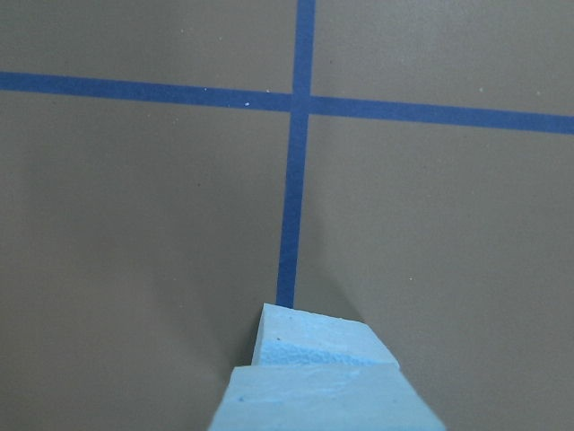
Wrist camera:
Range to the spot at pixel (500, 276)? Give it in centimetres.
23.1
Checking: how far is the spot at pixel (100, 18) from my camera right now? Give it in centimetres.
22.1
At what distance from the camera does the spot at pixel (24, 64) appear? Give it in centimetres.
22.1
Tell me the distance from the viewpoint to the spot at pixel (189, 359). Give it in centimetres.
22.9
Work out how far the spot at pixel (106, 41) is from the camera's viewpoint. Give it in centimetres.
22.1
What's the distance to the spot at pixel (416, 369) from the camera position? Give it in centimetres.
23.3
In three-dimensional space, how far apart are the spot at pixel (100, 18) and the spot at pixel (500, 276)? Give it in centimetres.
25.8
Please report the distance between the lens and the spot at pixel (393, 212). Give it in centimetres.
22.9
